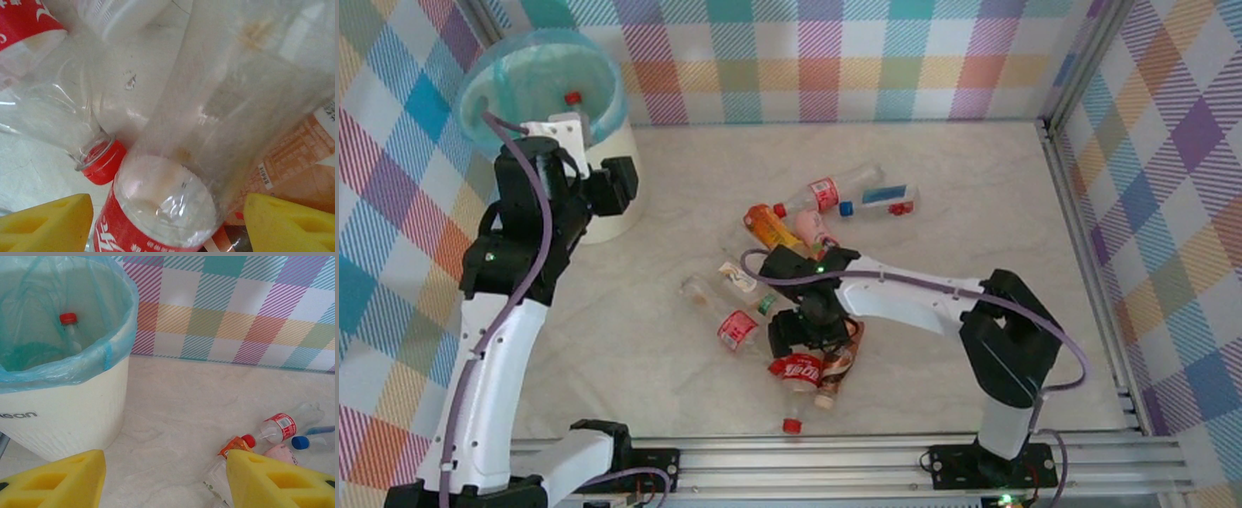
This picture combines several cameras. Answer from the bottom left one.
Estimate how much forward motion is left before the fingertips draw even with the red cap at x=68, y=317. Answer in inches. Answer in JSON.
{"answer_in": 12.9}
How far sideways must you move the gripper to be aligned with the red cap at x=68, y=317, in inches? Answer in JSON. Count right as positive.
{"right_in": -7.1}
